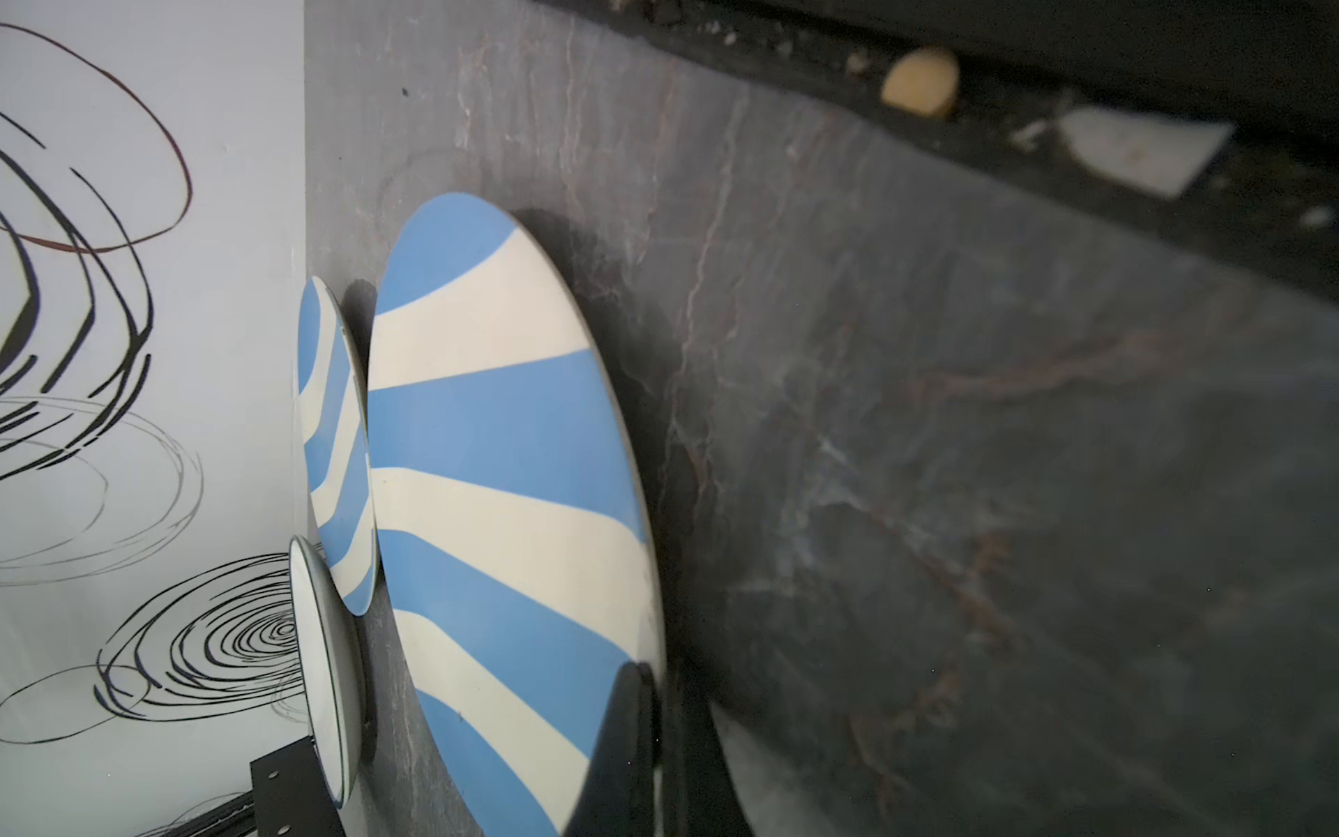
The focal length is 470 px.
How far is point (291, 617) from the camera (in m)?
0.629
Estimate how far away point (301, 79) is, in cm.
33.4
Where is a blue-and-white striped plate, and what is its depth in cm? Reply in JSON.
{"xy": [332, 399], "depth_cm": 30.5}
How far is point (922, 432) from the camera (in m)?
0.064
